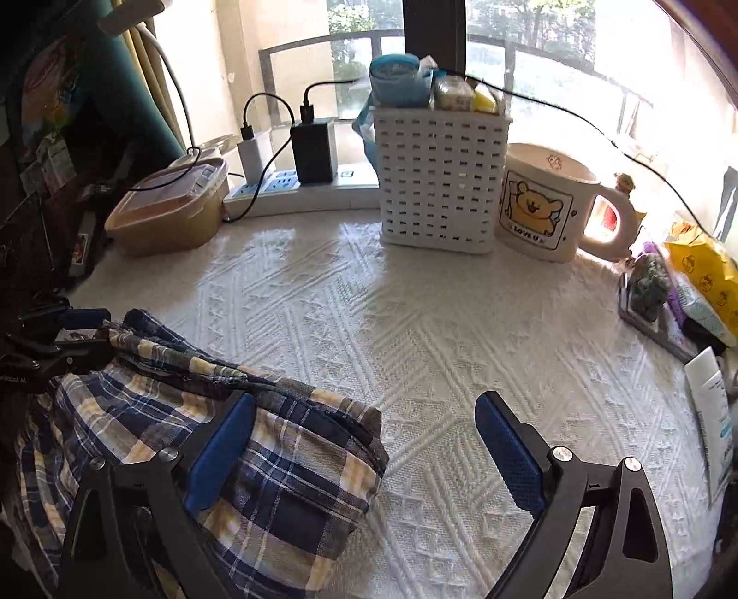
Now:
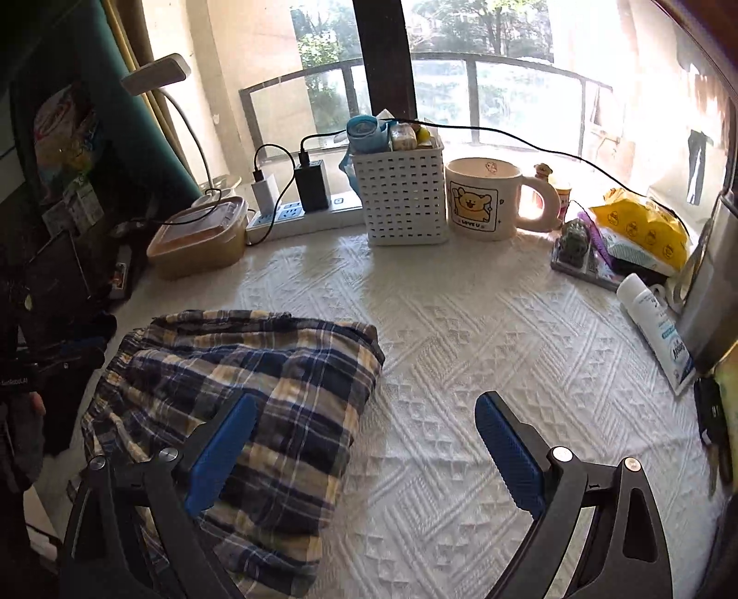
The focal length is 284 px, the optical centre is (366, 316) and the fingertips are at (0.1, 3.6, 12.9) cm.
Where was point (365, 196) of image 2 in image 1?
[386, 171]
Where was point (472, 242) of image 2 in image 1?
[523, 259]
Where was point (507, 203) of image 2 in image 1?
[579, 217]
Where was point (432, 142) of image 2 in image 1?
[499, 107]
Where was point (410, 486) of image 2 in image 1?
out of view
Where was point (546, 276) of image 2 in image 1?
[615, 328]
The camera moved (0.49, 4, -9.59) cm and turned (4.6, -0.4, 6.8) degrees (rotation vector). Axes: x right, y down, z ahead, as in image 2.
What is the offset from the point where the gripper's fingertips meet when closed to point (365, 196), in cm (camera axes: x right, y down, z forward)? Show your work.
In image 1: (386, 171)
Lens distortion: small
Corrected for the turn = (386, 171) rotated by (-4.6, 0.4, -6.8) degrees = (372, 197)
Parallax in x = 372 - 365 = 7 px, too small to triangulate
Depth by eye ≈ 29.1 cm
Right of the camera ≈ -0.1 cm
Down from the camera ≈ -13.1 cm
From the fingertips = (right, down, depth) - fingertips = (-0.1, -13.1, 29.1) - (0.1, 3.6, 12.9) = (-0.2, -16.7, 16.2) cm
Between the fingers? no
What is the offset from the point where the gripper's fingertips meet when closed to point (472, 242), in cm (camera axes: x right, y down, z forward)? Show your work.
In image 1: (523, 259)
Lens distortion: too large to triangulate
Depth by eye ≈ 30.9 cm
Right of the camera ≈ 12.4 cm
Down from the camera ≈ -8.6 cm
From the fingertips = (right, down, depth) - fingertips = (12.4, -8.6, 30.9) - (0.1, 3.6, 12.9) = (12.3, -12.2, 18.0) cm
Between the fingers? no
